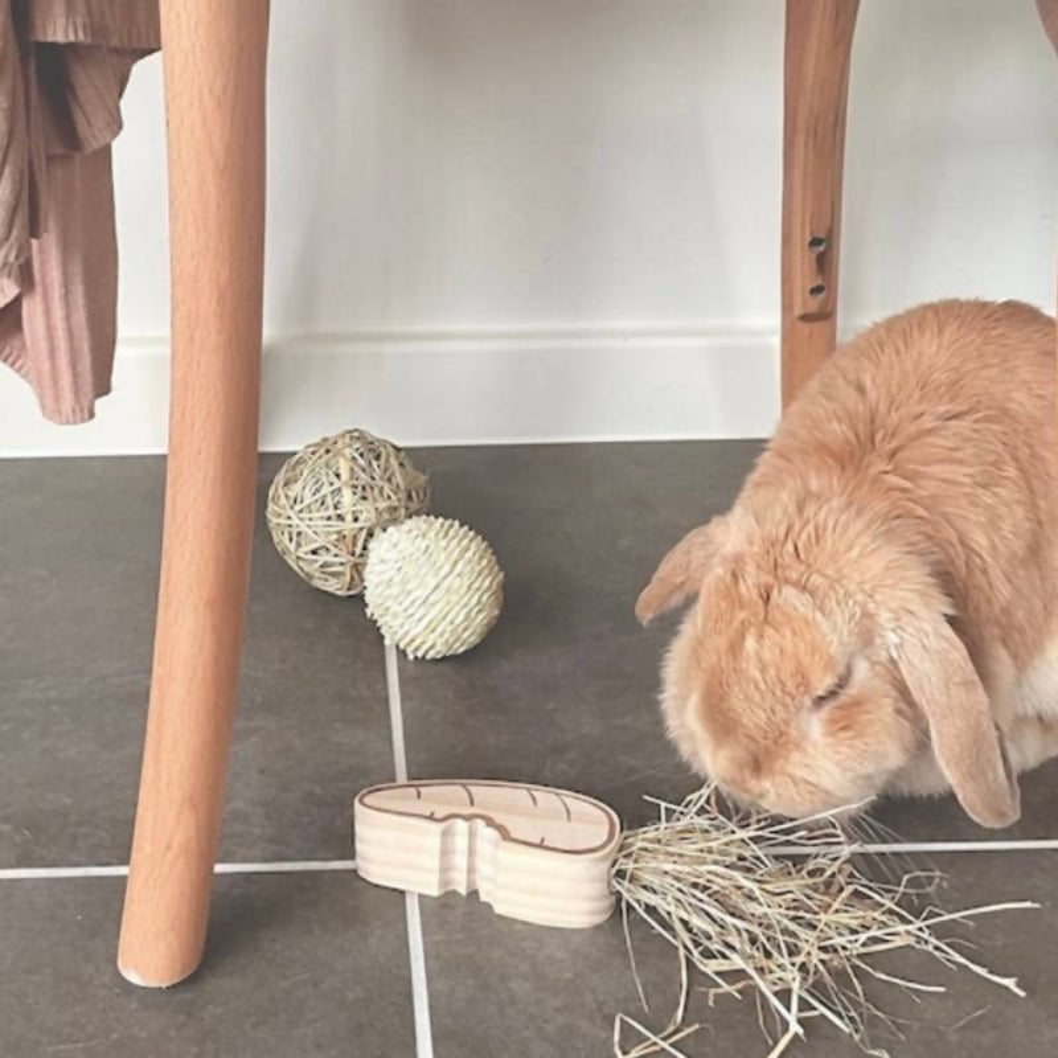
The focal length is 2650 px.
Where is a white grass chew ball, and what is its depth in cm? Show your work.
Location: (433, 586)
Edge pixels: (388, 529), (476, 644)
Size in pixels = sqrt((476 - 388)**2 + (644 - 529)**2) = 145 px
Actual size ~ 8.3 cm
Depth = focal length * actual size / size in pixels = 2650 * 8.3 / 145 = 151.7 cm
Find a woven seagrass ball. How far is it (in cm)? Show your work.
Location: (341, 505)
Edge pixels: (290, 565), (394, 445)
Size in pixels = sqrt((394 - 290)**2 + (565 - 445)**2) = 159 px
Actual size ~ 9.4 cm
Depth = focal length * actual size / size in pixels = 2650 * 9.4 / 159 = 156.7 cm
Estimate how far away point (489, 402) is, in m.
1.83
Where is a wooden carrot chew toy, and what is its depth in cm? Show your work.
Location: (491, 848)
Edge pixels: (356, 824), (610, 866)
Size in pixels = sqrt((610 - 356)**2 + (866 - 824)**2) = 257 px
Actual size ~ 12.7 cm
Depth = focal length * actual size / size in pixels = 2650 * 12.7 / 257 = 131.0 cm
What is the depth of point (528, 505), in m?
1.74
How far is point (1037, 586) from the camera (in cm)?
137.1
